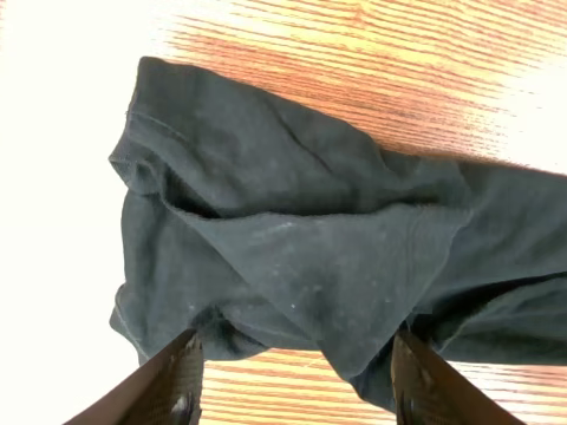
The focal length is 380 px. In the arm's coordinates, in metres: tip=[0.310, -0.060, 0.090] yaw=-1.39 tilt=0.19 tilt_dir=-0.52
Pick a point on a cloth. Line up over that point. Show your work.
Cloth: pixel (314, 241)
Where the gripper would land: (274, 228)
Offset right in the picture ≈ 0.018 m
Offset up in the picture ≈ -0.006 m
Picture right, in the arm's axes = (cos(yaw), sin(yaw)) = (cos(-1.39), sin(-1.39)) = (0.180, -0.984)
Picture up, in the arm's axes = (-sin(yaw), cos(yaw)) = (0.984, 0.180)
Move = offset right × picture right + offset up × picture up = 0.018 × (0.180, -0.984) + (-0.006) × (0.984, 0.180) = (-0.003, -0.019) m
New position = tip + move = (0.310, -0.060) + (-0.003, -0.019) = (0.307, -0.079) m
Length of the move = √((-0.003)² + (-0.019)²) = 0.019 m
Already lined up (within 0.02 m)? 0.019 < 0.02, so yes
